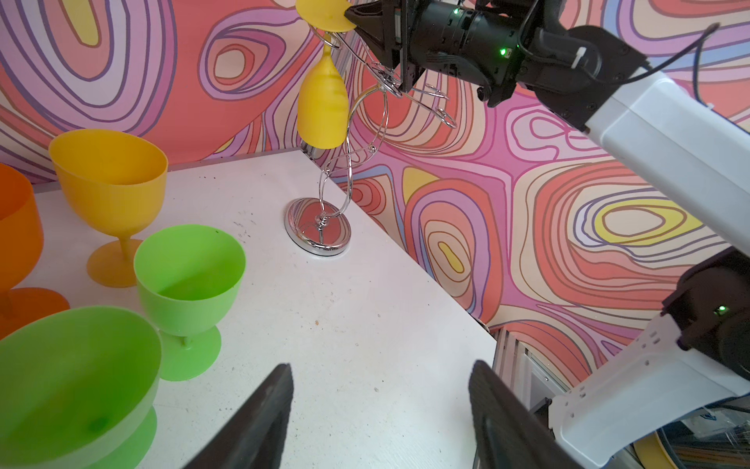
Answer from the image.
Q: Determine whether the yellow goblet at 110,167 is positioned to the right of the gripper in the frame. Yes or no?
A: No
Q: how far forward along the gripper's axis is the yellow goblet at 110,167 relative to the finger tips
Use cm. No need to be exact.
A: 23
